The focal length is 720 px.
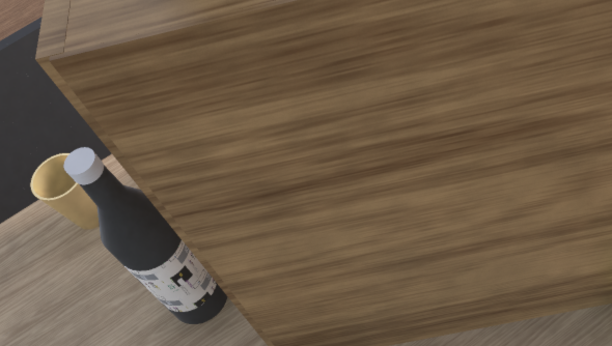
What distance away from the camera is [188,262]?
79.5cm

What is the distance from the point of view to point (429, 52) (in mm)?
433

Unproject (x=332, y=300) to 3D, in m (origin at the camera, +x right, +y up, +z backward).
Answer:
(0.026, -0.124, -0.701)

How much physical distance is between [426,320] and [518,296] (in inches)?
3.88

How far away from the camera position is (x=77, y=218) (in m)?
0.97

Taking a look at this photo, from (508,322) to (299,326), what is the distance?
0.24 meters

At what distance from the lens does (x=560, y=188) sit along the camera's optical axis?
57.1 centimetres

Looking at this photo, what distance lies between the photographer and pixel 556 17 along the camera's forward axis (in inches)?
16.45

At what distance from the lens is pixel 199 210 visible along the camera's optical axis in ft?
1.80

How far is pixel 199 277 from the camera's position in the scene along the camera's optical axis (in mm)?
824

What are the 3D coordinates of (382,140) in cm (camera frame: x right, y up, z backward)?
(5.3, 2.3, -49.9)

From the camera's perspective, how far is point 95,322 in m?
0.92

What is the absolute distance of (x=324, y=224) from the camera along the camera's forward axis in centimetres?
58.3

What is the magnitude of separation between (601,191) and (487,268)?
14.0 cm

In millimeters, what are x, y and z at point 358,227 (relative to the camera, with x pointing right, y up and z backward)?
(43, -45, -592)
